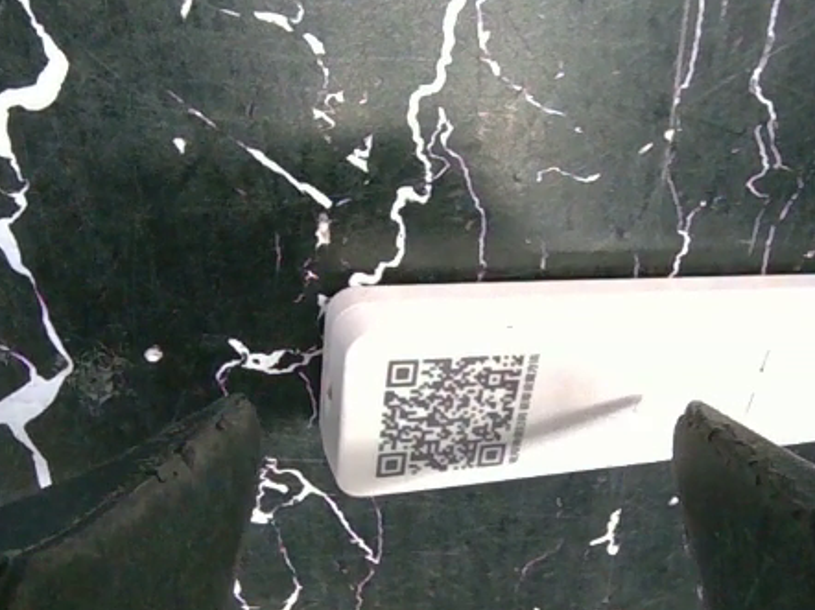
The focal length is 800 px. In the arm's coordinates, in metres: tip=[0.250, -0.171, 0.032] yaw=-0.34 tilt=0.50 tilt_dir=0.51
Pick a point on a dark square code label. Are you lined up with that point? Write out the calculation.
Dark square code label: pixel (454, 411)
Where the gripper would land: (463, 415)
Error right in the picture ≈ -0.002 m
Error up in the picture ≈ 0.003 m
Picture right, in the arm's axes = (cos(yaw), sin(yaw)) = (cos(-0.34), sin(-0.34)) = (0.943, -0.333)
Picture up, in the arm's axes = (-sin(yaw), cos(yaw)) = (0.333, 0.943)
Move = error right · picture right + error up · picture up = -0.002 · (0.943, -0.333) + 0.003 · (0.333, 0.943) = (-0.001, 0.003) m
New position = tip + move = (0.250, -0.171) + (-0.001, 0.003) = (0.249, -0.168) m
Distance to move = √((-0.001)² + 0.003²) = 0.003 m
Lined up (within 0.02 m)? 0.003 < 0.02, so yes
